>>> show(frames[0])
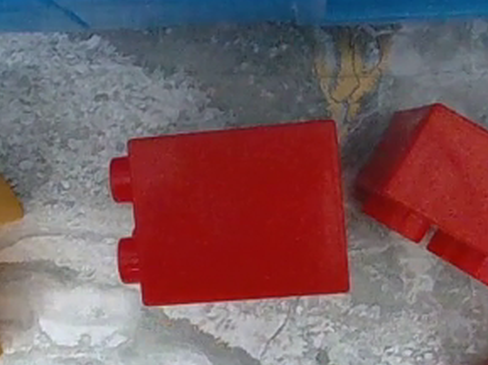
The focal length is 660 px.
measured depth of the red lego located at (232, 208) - 12 cm
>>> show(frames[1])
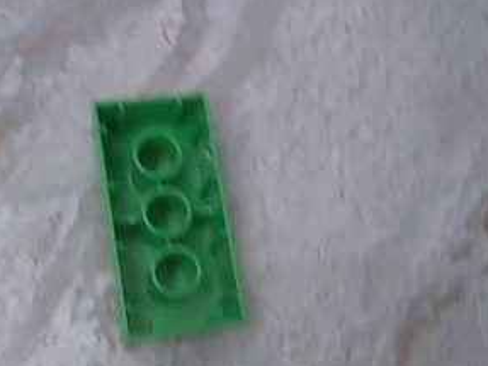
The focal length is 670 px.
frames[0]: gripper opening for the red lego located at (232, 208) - 4 cm
